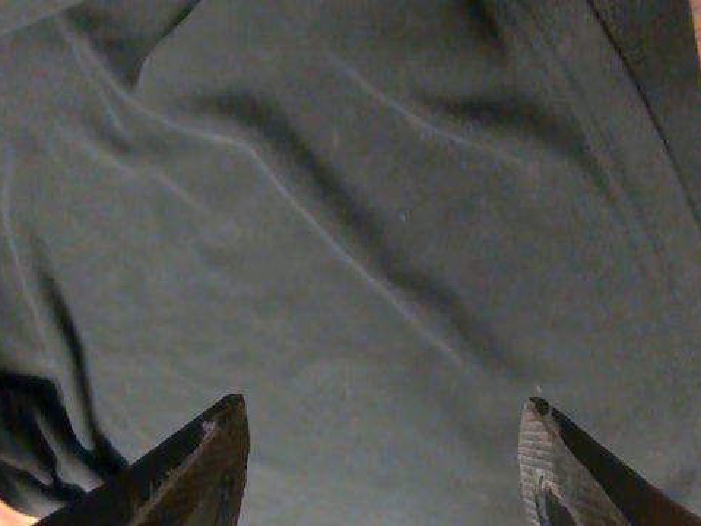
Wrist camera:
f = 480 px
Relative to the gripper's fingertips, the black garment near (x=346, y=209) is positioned 0.7 inches to the left, 0.3 inches up and 4.6 inches forward.
